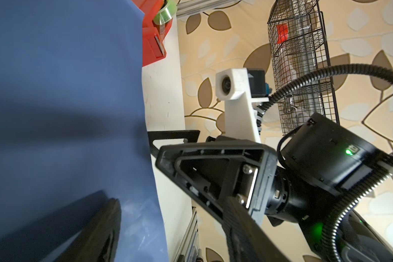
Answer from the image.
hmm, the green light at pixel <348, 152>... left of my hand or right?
right

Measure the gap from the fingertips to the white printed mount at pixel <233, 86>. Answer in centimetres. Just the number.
12.9

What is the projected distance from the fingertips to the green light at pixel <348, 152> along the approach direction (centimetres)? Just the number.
4.9

